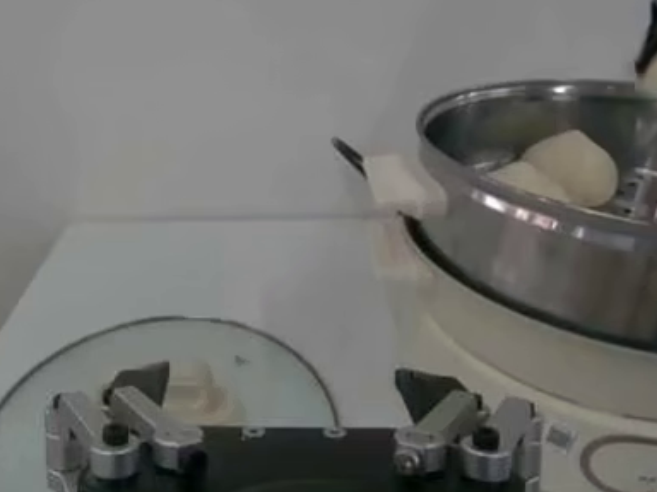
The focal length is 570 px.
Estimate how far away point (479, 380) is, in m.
0.399
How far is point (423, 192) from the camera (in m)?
0.385
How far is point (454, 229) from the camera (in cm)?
37.7
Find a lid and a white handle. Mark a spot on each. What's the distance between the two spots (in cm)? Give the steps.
Lid: pixel (242, 381), depth ≈ 49.8 cm
White handle: pixel (409, 192), depth ≈ 38.8 cm
Gap across the image ≈ 19.7 cm
Depth gap = 49.8 - 38.8 = 11.0 cm
Total distance = sqrt(gap across the image^2 + depth gap^2) = sqrt(19.7^2 + 11.0^2) = 22.6 cm
